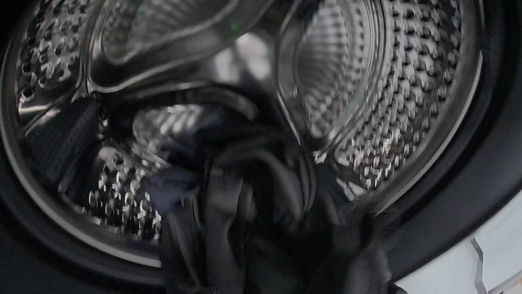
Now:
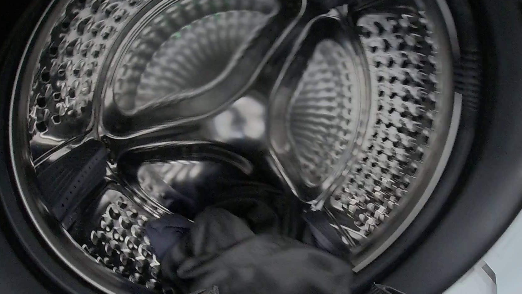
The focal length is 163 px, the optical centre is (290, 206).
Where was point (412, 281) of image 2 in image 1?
[418, 234]
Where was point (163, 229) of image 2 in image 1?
[163, 184]
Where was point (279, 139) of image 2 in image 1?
[286, 82]
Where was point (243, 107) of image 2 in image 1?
[246, 47]
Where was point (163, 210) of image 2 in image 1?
[161, 163]
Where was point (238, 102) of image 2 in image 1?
[241, 41]
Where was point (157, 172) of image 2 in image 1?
[153, 122]
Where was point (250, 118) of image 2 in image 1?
[254, 58]
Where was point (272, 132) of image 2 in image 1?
[279, 74]
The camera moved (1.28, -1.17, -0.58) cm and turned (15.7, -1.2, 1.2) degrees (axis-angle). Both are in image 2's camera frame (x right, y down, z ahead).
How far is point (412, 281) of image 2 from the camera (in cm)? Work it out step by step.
Same point in image 1: (418, 234)
Lens distortion: too large to triangulate
Estimated depth ≈ 12.2 cm
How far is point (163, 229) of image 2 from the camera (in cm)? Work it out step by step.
Same point in image 1: (163, 184)
Lens distortion: too large to triangulate
Estimated depth ≈ 24.5 cm
